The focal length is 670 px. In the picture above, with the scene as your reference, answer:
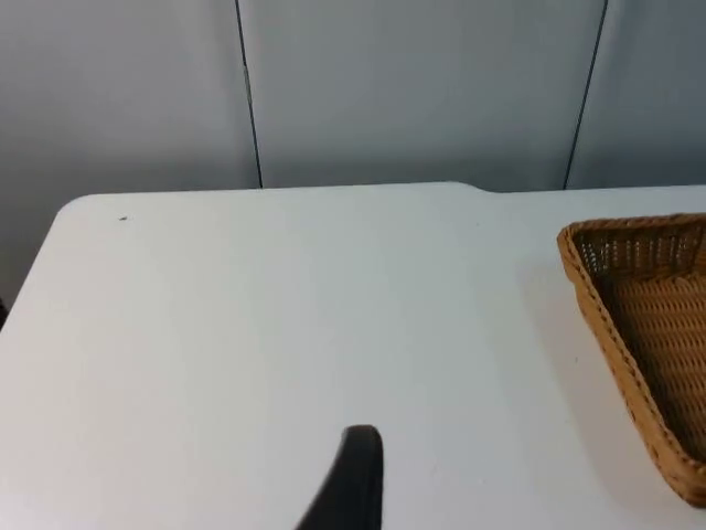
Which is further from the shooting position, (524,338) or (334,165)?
(334,165)

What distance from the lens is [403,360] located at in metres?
0.634

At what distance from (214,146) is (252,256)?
0.209m

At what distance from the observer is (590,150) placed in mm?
889

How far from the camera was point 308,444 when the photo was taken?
56.6cm

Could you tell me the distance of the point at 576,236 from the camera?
0.674m

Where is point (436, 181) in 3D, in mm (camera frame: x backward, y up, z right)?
(-923, 130, 108)

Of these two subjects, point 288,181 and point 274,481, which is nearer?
point 274,481

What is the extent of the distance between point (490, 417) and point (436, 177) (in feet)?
1.383

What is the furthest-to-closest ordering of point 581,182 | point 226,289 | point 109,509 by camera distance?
point 581,182, point 226,289, point 109,509

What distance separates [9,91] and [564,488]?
2.515 feet

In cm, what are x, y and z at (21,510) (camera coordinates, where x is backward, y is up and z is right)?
(-52.7, -18.0, -25.9)

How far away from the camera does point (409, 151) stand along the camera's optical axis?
0.891m

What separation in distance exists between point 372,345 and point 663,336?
27.2cm

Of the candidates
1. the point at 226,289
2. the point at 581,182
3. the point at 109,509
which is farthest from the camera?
the point at 581,182

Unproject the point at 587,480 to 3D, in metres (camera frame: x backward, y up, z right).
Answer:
(-0.535, -0.160, 0.181)

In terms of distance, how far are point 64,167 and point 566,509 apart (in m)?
0.747

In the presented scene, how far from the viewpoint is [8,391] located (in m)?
0.618

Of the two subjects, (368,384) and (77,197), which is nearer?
(368,384)

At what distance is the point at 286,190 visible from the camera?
2.818 ft

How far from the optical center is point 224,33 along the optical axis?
31.06 inches

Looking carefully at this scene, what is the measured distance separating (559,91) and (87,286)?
1.953 feet

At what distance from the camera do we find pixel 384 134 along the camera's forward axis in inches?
34.42
